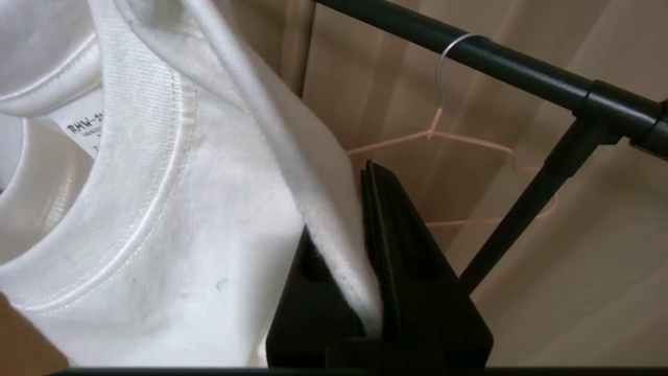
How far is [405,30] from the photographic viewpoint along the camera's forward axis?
0.892 ft

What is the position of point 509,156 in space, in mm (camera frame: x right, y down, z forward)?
(260, -46, 487)

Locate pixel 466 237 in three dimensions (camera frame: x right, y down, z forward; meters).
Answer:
(0.236, 0.087, 0.587)

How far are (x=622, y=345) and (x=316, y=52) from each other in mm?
685

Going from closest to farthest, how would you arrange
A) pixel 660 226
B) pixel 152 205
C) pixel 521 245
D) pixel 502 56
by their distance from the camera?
1. pixel 152 205
2. pixel 502 56
3. pixel 660 226
4. pixel 521 245

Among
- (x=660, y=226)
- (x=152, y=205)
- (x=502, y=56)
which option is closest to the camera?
(x=152, y=205)

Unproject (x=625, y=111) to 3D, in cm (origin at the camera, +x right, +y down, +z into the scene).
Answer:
(18.3, -4.7, 20.5)

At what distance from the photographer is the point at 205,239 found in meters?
0.18

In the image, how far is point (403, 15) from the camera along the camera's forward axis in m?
0.27

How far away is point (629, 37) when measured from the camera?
1.165 feet

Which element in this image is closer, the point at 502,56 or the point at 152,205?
the point at 152,205

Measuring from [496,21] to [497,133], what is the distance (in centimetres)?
15.0

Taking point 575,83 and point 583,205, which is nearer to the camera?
point 575,83

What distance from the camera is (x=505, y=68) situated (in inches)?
9.39

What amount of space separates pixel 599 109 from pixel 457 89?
0.982 ft

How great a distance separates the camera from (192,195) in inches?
6.89

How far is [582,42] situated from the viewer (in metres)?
0.38

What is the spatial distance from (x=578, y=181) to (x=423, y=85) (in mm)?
256

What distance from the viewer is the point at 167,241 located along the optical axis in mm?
179

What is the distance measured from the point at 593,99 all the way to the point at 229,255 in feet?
0.80

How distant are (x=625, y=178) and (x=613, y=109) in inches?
11.43

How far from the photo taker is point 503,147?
0.49 meters

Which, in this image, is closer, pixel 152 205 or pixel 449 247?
pixel 152 205
